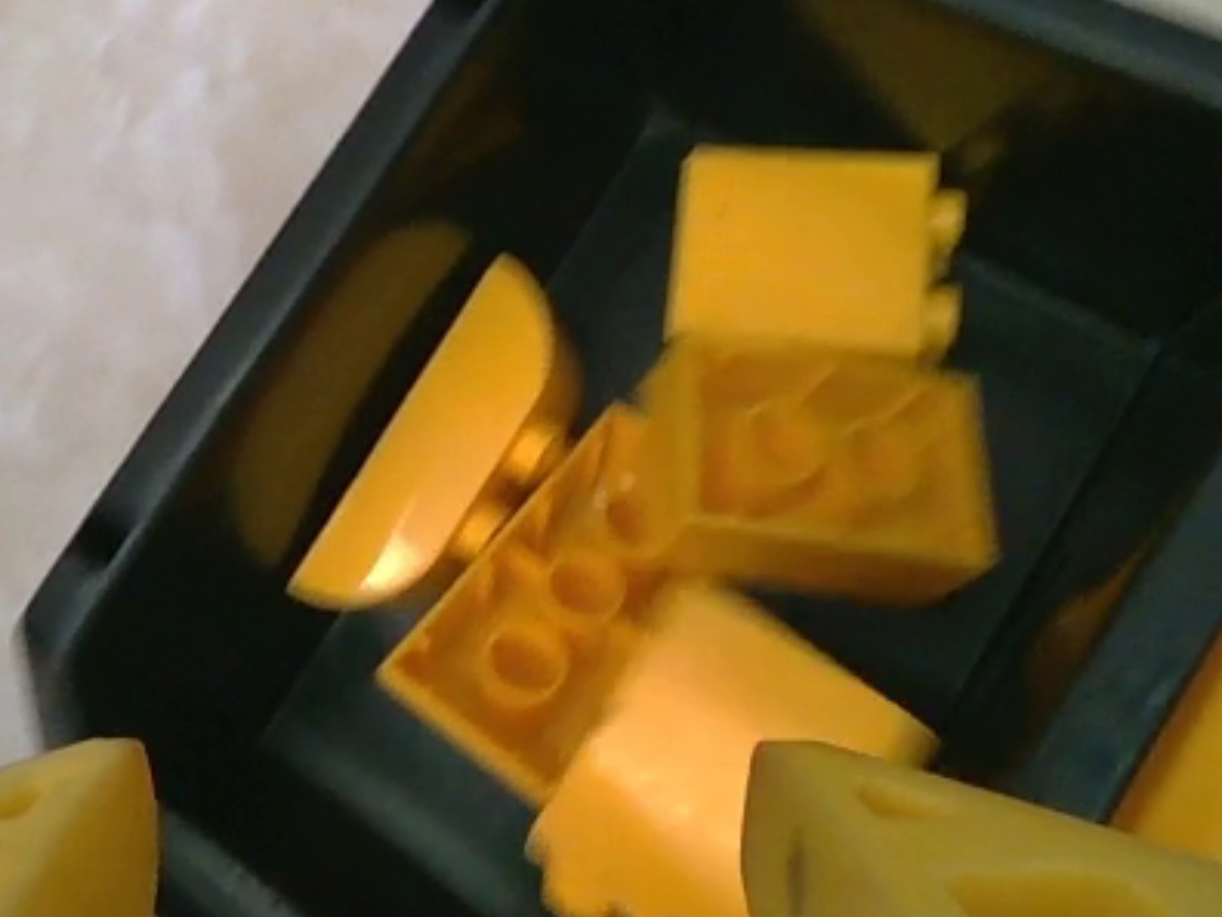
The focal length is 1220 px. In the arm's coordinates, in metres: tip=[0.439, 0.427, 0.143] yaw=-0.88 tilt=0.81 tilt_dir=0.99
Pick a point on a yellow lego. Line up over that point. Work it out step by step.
Yellow lego: pixel (800, 245)
Going straight down, the gripper lands at: (594, 776)
Offset right in the image ≈ 0.031 m
Offset up in the image ≈ 0.078 m
Image right, in the arm's axes = (cos(yaw), sin(yaw)) = (cos(-0.88), sin(-0.88)) = (0.637, -0.771)
Image up, in the arm's axes = (-sin(yaw), cos(yaw)) = (0.771, 0.637)
Move = offset right × image right + offset up × image up = 0.031 × (0.637, -0.771) + 0.078 × (0.771, 0.637) = (0.080, 0.026) m
Goal = tip + move = (0.439, 0.427) + (0.080, 0.026) = (0.519, 0.453) m
Length of the move = √(0.080² + 0.026²) = 0.084 m
Lined up before the move (within 0.02 m)? 0.084 ≥ 0.02, so no
